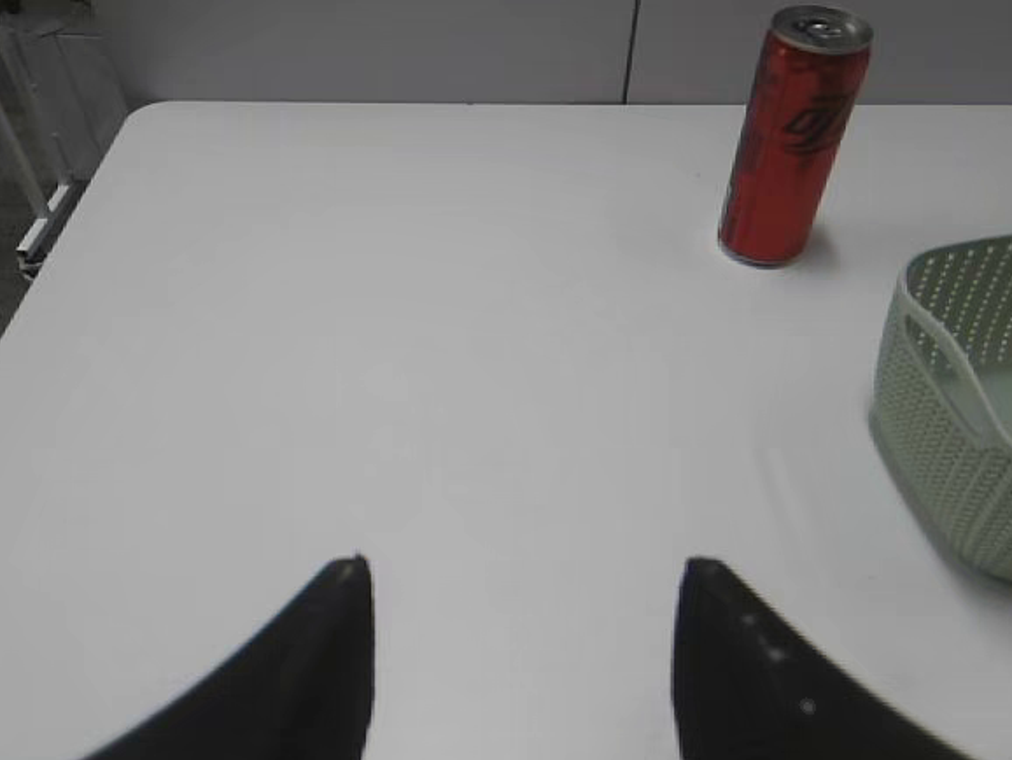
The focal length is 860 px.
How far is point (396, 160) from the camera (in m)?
0.666
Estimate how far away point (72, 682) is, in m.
0.387
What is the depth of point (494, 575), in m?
0.416
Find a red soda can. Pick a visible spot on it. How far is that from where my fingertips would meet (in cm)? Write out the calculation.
Where the fingertips would meet: at (520, 618), depth ≈ 12.0 cm
Red soda can: at (792, 137), depth ≈ 50.9 cm
Ahead = object depth - fingertip depth = 50.9 - 12.0 = 38.9 cm
Right of the fingertips ≈ 16.7 cm
Down from the fingertips ≈ -18.1 cm
Distance = √(ahead² + right² + down²) = √(38.9² + 16.7² + (-18.1)²) = 46.0 cm
